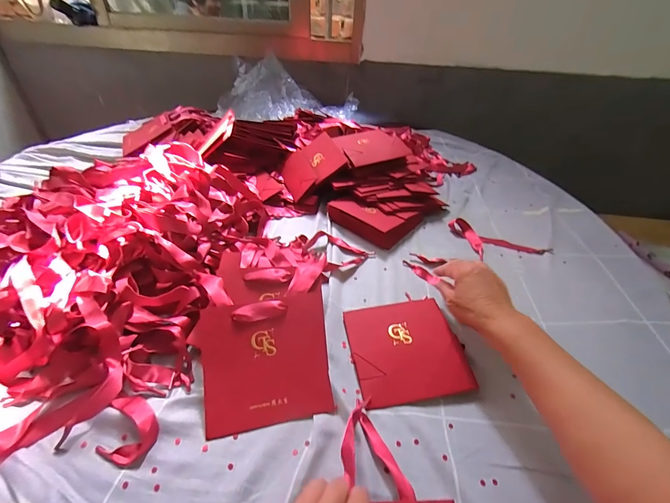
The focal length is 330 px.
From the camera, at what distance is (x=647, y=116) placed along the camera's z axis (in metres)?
1.056

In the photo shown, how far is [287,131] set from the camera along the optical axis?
2.655 ft

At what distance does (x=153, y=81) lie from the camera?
1.435 meters

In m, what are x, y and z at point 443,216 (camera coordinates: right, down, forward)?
(0.235, -0.075, 0.714)

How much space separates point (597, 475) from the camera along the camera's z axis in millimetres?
254

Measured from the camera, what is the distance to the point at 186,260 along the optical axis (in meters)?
0.458

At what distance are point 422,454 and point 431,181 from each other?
0.645 metres

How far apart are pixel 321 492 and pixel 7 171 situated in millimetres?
1006

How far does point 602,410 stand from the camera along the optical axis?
26.4 cm

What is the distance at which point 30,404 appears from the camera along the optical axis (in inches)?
14.36

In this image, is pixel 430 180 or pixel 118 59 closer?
pixel 430 180

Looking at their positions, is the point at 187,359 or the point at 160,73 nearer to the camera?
the point at 187,359

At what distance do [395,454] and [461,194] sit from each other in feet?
1.965

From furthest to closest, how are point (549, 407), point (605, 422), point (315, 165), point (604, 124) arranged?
point (604, 124), point (315, 165), point (549, 407), point (605, 422)

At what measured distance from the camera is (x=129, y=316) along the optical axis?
1.380 feet

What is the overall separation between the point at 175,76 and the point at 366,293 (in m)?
1.372

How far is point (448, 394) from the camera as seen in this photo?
392 mm

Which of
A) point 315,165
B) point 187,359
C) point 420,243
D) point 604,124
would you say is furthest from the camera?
point 604,124

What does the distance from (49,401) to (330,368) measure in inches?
12.11

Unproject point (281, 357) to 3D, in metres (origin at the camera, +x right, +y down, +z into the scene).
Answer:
(-0.063, 0.125, 0.387)

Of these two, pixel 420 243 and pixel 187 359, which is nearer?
pixel 187 359

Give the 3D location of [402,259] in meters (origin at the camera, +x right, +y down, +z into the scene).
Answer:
(0.121, 0.015, 0.586)

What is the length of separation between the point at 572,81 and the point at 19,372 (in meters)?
1.629
